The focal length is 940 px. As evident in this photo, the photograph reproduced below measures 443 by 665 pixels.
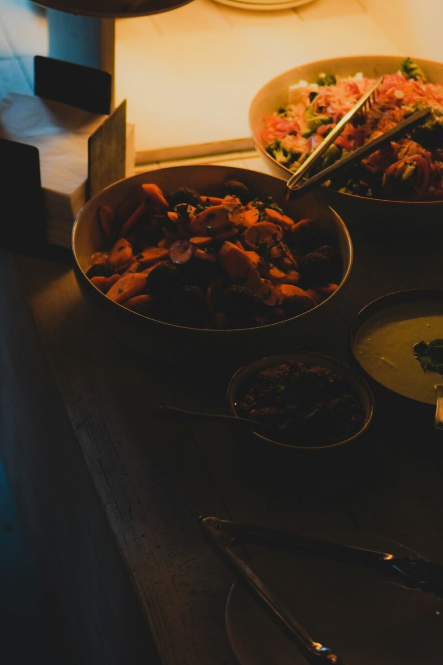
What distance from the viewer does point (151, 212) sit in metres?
1.34

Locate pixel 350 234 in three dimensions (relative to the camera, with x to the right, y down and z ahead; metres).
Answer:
(0.21, -0.16, 1.52)

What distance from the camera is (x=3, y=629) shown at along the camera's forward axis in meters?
1.80

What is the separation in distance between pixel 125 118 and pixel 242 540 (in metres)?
0.73

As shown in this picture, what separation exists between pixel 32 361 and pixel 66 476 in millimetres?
197

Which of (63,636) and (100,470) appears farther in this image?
(63,636)

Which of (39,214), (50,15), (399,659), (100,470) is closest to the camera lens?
(399,659)

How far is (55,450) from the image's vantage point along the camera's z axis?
4.56 ft

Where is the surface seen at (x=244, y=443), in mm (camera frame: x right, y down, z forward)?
(27, 127, 1080)

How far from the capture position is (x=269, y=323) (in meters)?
1.19

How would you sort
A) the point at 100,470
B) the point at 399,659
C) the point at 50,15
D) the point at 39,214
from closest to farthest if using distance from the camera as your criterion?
the point at 399,659 < the point at 100,470 < the point at 39,214 < the point at 50,15

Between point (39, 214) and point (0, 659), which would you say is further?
point (0, 659)

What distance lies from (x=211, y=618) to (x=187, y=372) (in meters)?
0.35

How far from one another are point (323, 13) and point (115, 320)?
3.84ft

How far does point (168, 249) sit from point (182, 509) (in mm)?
368

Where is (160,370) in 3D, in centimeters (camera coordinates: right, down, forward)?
(-8, 5, 125)

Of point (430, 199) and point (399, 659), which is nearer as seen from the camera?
point (399, 659)

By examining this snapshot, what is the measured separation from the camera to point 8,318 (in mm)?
1585

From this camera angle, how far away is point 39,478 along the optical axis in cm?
160

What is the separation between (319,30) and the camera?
1993 mm

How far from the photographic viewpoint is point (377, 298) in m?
1.27

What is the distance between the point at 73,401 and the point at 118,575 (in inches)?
9.5

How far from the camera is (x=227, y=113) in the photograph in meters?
1.76
